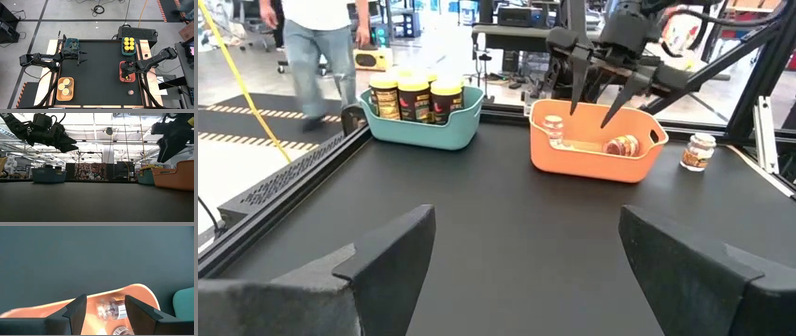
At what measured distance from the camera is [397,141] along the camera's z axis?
539 mm

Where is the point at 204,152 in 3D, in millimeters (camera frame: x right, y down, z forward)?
(-2031, -127, 2067)

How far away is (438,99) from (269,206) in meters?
0.275

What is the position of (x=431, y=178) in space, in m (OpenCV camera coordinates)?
(-0.104, 0.012, 0.459)

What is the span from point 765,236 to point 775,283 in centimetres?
45.1

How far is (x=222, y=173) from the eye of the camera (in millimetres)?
1865

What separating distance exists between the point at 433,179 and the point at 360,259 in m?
0.399

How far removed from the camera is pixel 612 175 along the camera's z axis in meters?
0.470

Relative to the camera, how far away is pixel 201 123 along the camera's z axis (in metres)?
2.434

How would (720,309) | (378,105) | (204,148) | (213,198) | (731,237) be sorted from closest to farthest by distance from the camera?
(720,309) → (731,237) → (378,105) → (213,198) → (204,148)

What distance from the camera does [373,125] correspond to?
531mm

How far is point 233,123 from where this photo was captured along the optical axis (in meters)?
2.465

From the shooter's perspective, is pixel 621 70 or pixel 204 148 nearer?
pixel 621 70

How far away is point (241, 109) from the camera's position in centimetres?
270.9

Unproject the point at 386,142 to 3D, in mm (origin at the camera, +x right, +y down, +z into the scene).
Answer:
(-207, -52, 552)

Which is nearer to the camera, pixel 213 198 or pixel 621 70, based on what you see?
pixel 621 70

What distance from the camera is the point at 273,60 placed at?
4122 mm

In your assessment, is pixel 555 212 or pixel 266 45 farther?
pixel 266 45

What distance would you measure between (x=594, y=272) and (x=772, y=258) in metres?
0.225

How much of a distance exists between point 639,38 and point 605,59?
0.191 feet

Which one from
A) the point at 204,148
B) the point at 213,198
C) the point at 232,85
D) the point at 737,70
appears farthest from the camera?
the point at 737,70

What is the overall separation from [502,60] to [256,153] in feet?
8.585

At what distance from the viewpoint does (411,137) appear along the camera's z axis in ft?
1.730
